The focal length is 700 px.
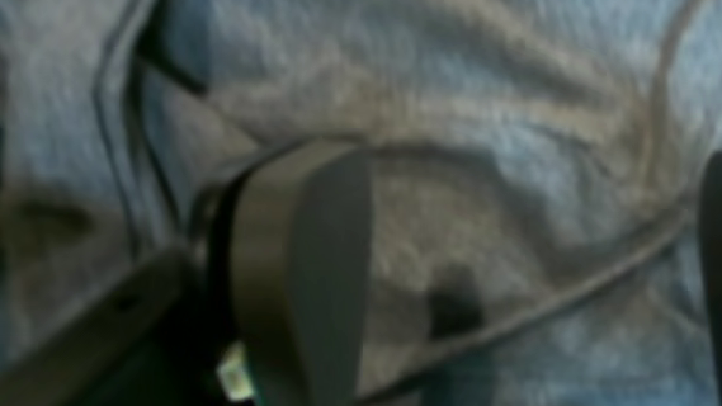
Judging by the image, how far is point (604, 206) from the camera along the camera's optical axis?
194 mm

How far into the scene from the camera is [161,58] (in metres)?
0.203

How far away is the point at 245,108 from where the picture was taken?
20.1 cm

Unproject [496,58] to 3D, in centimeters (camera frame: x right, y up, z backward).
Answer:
(4.0, 4.2, -20.4)

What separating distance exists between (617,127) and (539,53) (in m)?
0.031

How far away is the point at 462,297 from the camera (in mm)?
203

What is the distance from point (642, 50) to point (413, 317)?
0.340ft

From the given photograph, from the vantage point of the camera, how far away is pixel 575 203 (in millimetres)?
196

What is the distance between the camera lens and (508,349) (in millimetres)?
199

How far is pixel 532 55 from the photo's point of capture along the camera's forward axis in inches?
7.84

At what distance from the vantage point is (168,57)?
203mm

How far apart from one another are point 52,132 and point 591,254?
0.471 feet

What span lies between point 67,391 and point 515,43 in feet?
0.526

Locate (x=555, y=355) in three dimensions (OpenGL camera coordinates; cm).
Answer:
(5.6, -4.5, -19.4)
